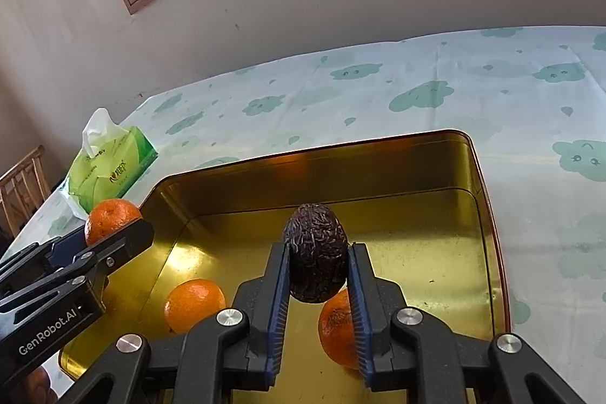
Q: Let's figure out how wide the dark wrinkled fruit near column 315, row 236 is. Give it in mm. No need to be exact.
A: Approx. 20 mm
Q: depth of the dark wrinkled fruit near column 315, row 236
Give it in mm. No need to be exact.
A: Approx. 114 mm
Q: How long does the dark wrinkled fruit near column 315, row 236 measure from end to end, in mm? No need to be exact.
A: Approx. 38 mm
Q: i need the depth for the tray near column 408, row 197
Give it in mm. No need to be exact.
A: Approx. 218 mm
